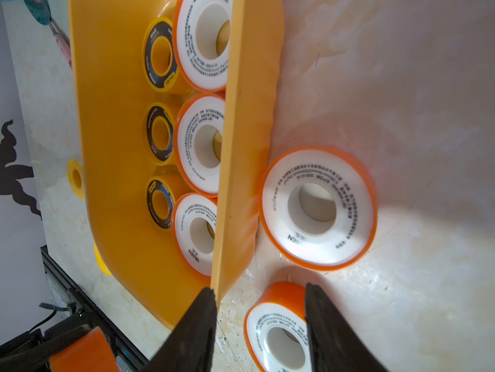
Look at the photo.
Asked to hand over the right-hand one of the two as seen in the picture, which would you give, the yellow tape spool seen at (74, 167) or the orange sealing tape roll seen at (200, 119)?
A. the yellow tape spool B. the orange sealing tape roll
B. the orange sealing tape roll
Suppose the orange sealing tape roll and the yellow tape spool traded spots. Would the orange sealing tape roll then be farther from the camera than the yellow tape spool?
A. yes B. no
A. yes
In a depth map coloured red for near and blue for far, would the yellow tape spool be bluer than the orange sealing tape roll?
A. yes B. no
A. yes
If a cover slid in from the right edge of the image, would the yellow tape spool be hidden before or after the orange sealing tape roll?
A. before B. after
B. after
